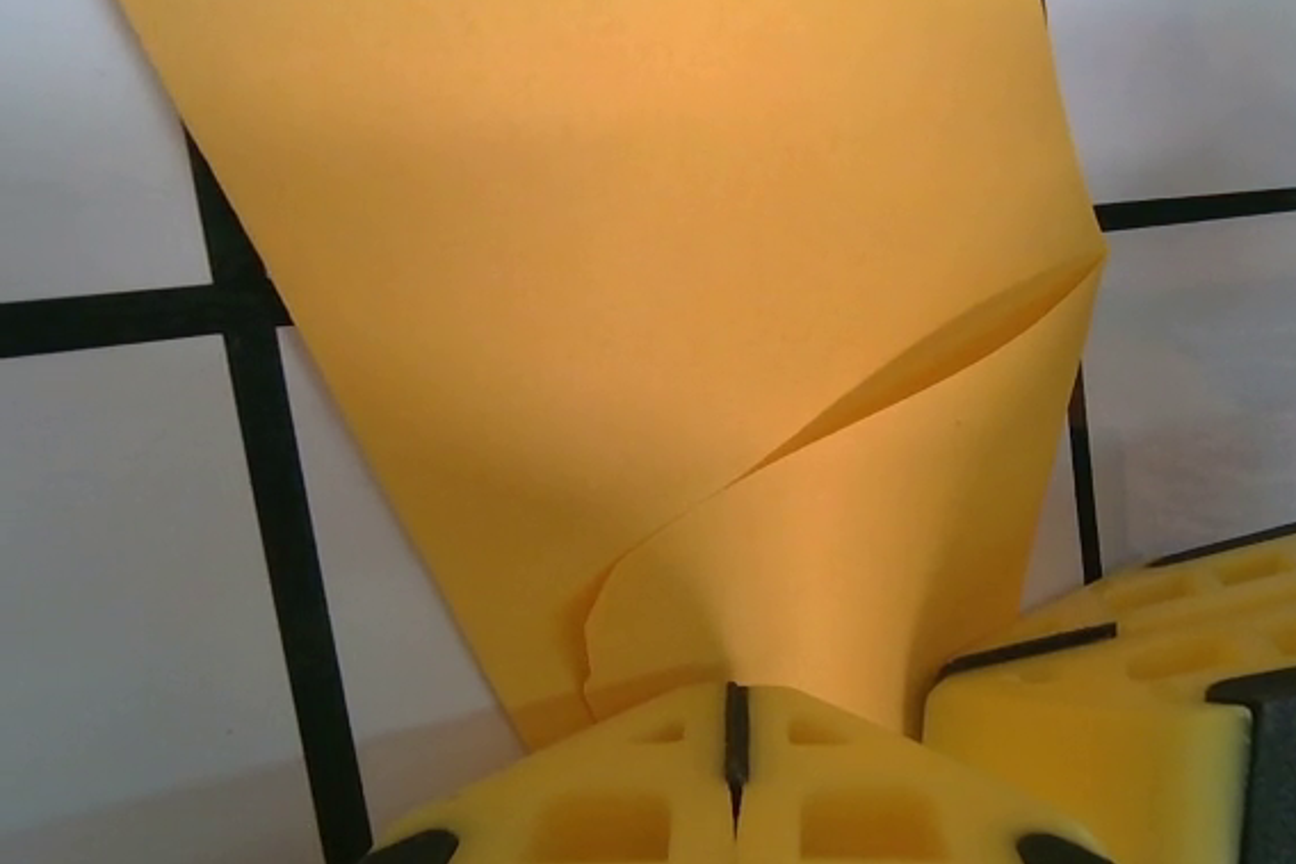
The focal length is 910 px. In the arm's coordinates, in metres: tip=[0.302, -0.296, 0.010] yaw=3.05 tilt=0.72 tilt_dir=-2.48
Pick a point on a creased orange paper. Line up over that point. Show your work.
Creased orange paper: at (662, 240)
Where the gripper would land: (720, 723)
Offset right in the picture: about -0.008 m
Offset up in the picture: about 0.051 m
Picture right, in the arm's axes = (cos(yaw), sin(yaw)) = (cos(3.05), sin(3.05)) = (-0.996, 0.091)
Picture up, in the arm's axes = (-sin(yaw), cos(yaw)) = (-0.091, -0.996)
Move = offset right * picture right + offset up * picture up = -0.008 * (-0.996, 0.091) + 0.051 * (-0.091, -0.996) = (0.003, -0.052) m
Goal = tip + move = (0.302, -0.296) + (0.003, -0.052) = (0.305, -0.348) m
Length of the move = sqrt(0.003^2 + (-0.052)^2) = 0.052 m
Lined up before the move (within 0.02 m)? 0.052 >= 0.02, so no
